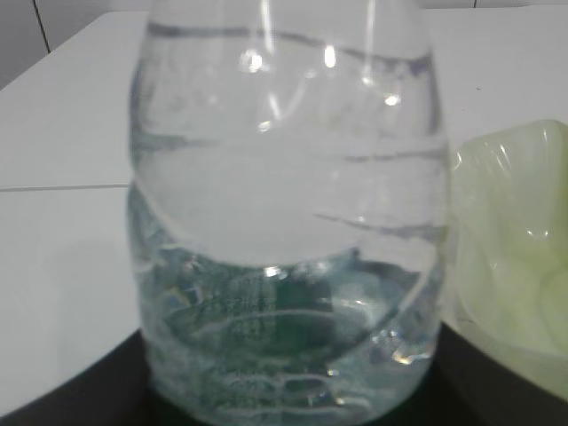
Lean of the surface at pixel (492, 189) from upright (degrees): 41
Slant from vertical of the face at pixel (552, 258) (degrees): 71
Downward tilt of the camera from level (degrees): 36
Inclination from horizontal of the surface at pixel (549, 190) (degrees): 51
